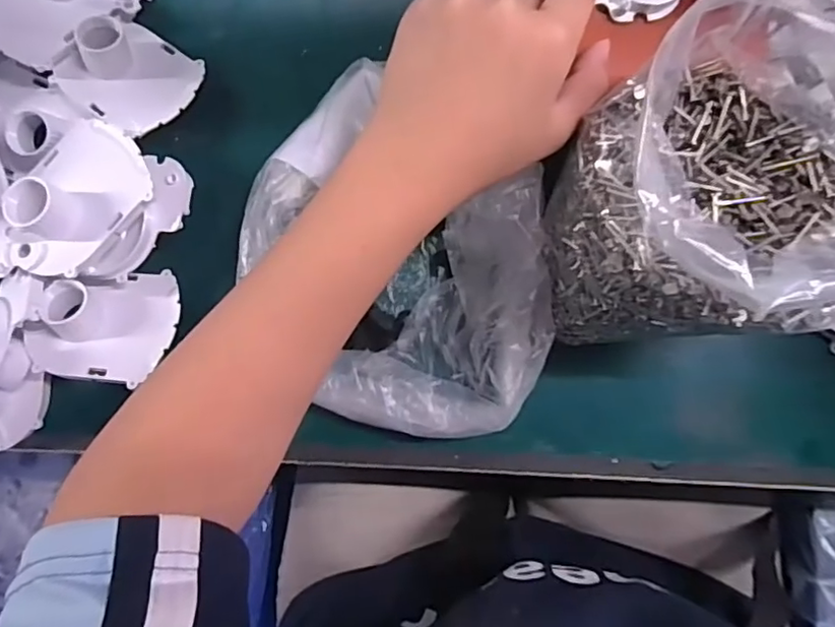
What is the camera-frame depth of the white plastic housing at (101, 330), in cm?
33.1
